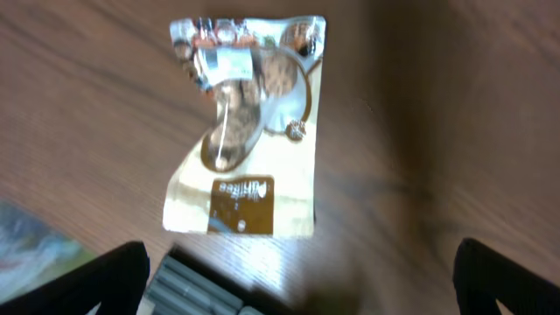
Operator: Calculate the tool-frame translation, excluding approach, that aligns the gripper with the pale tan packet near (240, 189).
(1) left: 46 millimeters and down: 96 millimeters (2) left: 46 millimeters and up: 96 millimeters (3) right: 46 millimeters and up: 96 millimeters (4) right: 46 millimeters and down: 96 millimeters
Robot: 1
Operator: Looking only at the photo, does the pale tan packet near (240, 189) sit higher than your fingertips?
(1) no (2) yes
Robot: 2
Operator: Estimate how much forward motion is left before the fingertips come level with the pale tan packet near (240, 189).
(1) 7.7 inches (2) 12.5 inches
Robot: 1
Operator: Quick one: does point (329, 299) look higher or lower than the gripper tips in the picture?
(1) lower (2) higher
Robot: 1
